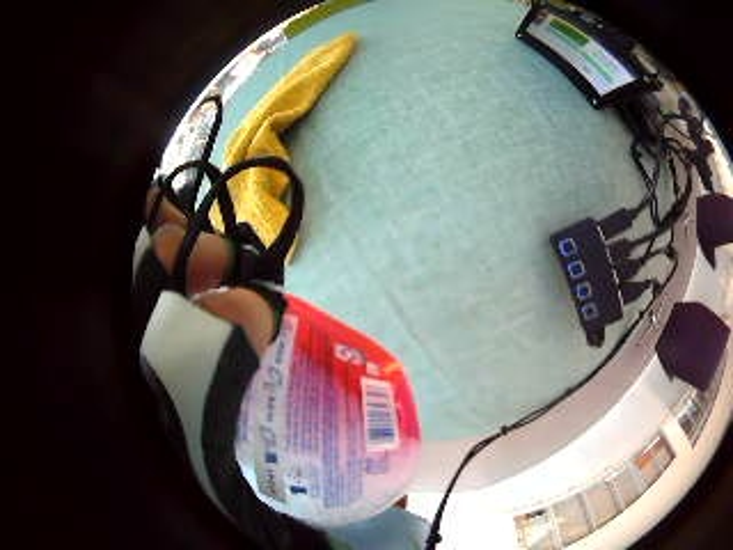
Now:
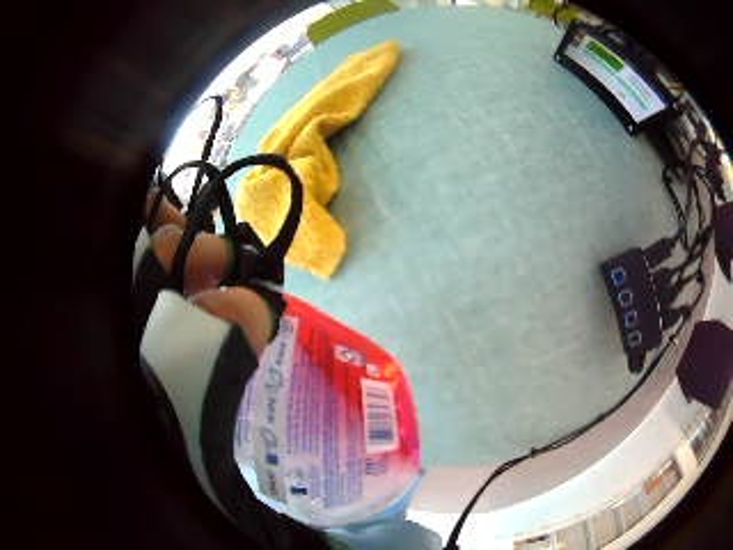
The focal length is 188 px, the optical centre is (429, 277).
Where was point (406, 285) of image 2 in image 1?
[355, 264]
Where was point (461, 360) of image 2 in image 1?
[414, 335]
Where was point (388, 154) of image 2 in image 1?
[334, 141]
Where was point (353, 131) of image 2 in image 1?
[305, 123]
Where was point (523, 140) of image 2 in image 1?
[467, 118]
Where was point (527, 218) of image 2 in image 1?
[468, 193]
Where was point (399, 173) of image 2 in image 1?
[344, 158]
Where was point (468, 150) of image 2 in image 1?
[409, 130]
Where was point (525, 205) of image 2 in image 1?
[466, 180]
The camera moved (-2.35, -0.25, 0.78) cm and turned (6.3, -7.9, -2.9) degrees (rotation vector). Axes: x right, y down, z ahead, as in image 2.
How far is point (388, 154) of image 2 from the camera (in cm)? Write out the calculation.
Same point in image 1: (334, 141)
Lens distortion: too large to triangulate
Estimated depth ≈ 13.4 cm
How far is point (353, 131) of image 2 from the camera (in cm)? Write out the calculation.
Same point in image 1: (305, 123)
Lens distortion: too large to triangulate
Estimated depth ≈ 13.5 cm
